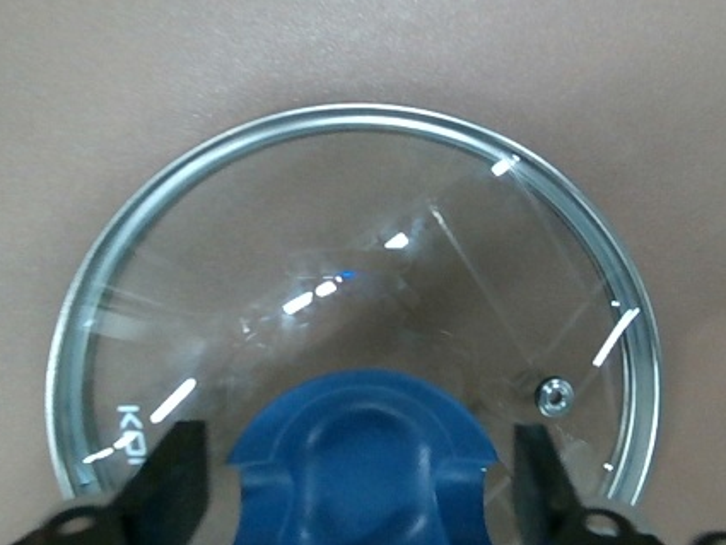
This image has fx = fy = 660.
(1) If the end effector wanted to touch the blue knob, how should it shift along each of its own axes?
Solution: Left 1 mm, down 2 mm, back 15 mm.
